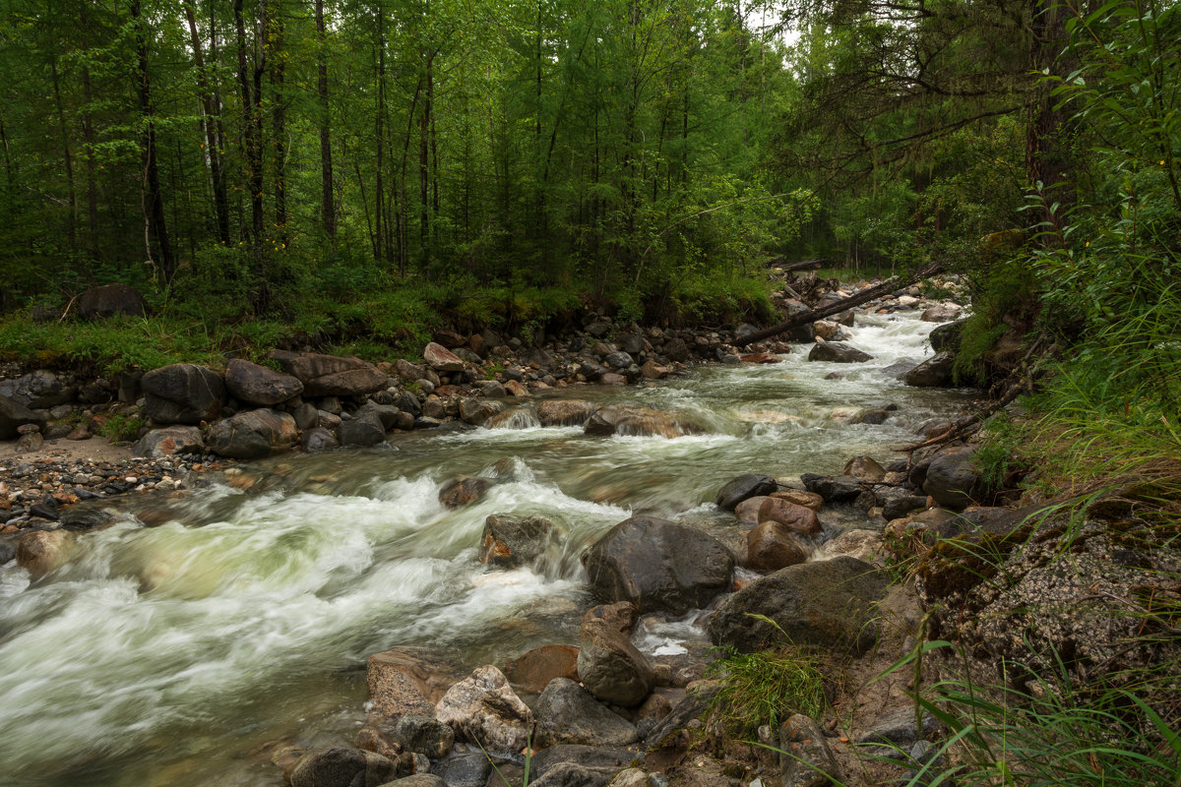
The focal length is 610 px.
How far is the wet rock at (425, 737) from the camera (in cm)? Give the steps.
Edges: (395, 727), (453, 744)
Real size ≈ 35.4 cm
Size in pixels = √((453 − 395)² + (744 − 727)²) = 60 px
Distance from the camera = focal length × real size / size in pixels = 610 × 35.4 / 60 = 359.9 cm
